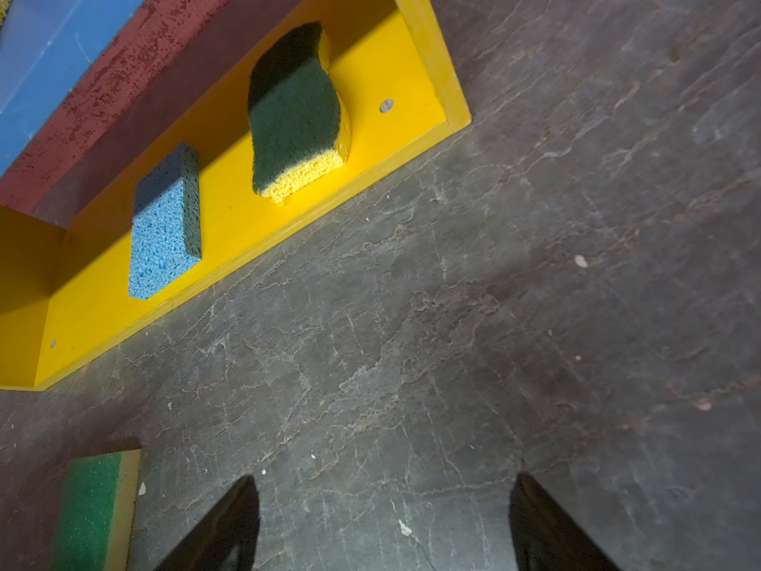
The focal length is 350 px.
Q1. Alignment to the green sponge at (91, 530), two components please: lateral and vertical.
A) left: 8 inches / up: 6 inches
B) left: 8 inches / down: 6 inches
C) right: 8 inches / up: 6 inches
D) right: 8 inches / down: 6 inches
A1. B

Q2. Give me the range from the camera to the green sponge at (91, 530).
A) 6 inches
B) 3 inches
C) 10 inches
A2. C

